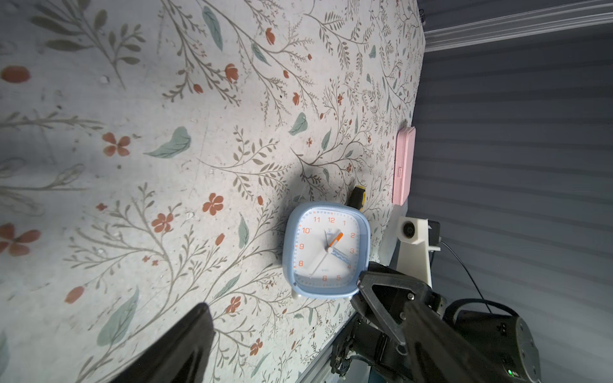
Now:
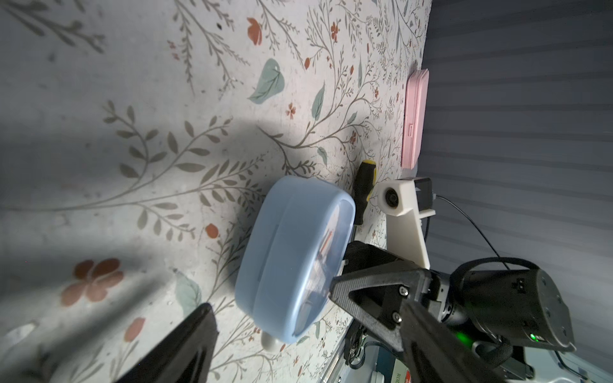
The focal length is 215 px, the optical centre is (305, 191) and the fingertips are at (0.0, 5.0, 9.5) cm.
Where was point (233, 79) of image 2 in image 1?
[282, 121]
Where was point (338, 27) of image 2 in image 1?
[342, 96]
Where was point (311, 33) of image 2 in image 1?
[325, 100]
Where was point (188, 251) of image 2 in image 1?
[248, 207]
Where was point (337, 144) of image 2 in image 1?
[337, 169]
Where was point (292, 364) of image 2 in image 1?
[288, 332]
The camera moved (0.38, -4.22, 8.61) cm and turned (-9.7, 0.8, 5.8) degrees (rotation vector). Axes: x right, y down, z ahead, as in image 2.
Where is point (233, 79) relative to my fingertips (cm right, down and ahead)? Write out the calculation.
In image 1: (282, 121)
Lens distortion: small
Without the rotation = (282, 121) rotated by (9.7, -0.8, -5.8) degrees = (268, 81)
Parallax in x = 268 - 233 = 35 px
Pixels from centre = 268 - 305 = -37 px
Depth = (focal length × move right - pixels from centre × move ahead) / parallax = (215 × 0.38 - (-37) × 8.61) / 35 = (81.7 - (-318.57)) / 35 = 400.27 / 35 = 11.4 cm
Right of the camera ≈ -3.9 cm
Down from the camera ≈ -5.6 cm
From the fingertips = (right, down, depth) - fingertips = (-3.9, -5.6, 11.4) - (0.0, 5.0, 9.5) = (-3.9, -10.6, 1.9) cm
Between the fingers? no
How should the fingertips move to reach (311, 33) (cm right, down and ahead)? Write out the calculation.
In image 1: (325, 100)
Lens distortion: small
Without the rotation = (325, 100) rotated by (9.7, -0.8, -5.8) degrees = (312, 52)
Parallax in y = 52 - 33 = 19 px
Pixels from centre = 52 - 191 = -139 px
Depth = (focal length × move down - pixels from centre × move ahead) / parallax = (215 × (-4.22) - (-139) × 8.61) / 19 = (-907.3 - (-1196.79)) / 19 = 289.49 / 19 = 15.2 cm
Right of the camera ≈ 0.4 cm
Down from the camera ≈ -10.5 cm
From the fingertips = (right, down, depth) - fingertips = (0.4, -10.5, 15.2) - (0.0, 5.0, 9.5) = (0.4, -15.5, 5.7) cm
Between the fingers? no
